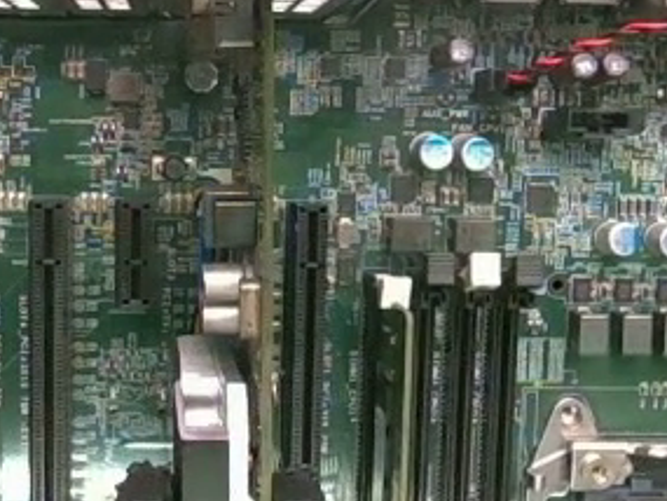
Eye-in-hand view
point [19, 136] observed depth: 8.3 inches
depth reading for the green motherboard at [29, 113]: 8.3 inches
